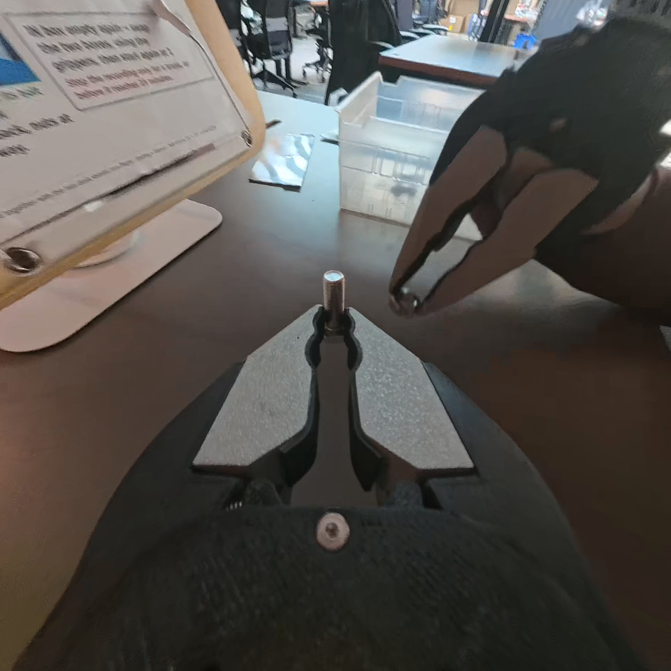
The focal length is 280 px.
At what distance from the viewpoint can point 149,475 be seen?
0.062 meters

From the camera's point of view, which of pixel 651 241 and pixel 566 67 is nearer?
pixel 566 67

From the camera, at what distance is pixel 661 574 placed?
0.152 m

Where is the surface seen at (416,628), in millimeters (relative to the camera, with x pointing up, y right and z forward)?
(-42, 11, 40)

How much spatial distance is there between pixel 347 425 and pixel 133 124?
0.793 ft

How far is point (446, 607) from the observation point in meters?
0.042

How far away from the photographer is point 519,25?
3694 millimetres

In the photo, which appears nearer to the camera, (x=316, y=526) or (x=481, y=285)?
(x=316, y=526)

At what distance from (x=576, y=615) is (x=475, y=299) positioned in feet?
0.875

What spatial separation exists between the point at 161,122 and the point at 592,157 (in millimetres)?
260

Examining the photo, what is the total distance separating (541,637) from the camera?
39 mm

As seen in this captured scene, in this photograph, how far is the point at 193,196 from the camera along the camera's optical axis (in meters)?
0.351

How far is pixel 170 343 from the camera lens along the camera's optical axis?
0.217 meters

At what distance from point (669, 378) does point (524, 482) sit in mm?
295

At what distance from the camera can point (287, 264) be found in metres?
0.287

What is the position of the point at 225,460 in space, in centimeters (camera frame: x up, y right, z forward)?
(-2.9, -2.6, 6.5)

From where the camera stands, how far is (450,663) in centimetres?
3.7

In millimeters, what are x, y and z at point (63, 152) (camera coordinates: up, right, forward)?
(99, -147, 153)

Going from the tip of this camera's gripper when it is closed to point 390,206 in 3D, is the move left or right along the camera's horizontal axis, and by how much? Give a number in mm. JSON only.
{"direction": "right", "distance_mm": 66}

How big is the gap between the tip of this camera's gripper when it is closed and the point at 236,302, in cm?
13.1

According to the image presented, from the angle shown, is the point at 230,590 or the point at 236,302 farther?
the point at 236,302

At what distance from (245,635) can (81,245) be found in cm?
18.2

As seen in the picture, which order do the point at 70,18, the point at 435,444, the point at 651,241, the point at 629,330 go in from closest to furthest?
1. the point at 435,444
2. the point at 70,18
3. the point at 651,241
4. the point at 629,330

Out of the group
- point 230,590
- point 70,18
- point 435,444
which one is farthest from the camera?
point 70,18

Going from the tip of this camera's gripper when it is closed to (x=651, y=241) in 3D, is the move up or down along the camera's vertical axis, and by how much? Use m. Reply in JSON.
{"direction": "up", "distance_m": 0.055}

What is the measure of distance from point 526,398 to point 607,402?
6.5 cm

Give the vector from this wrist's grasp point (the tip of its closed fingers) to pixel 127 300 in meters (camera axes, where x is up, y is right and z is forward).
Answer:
(0.015, -0.177, 0.087)
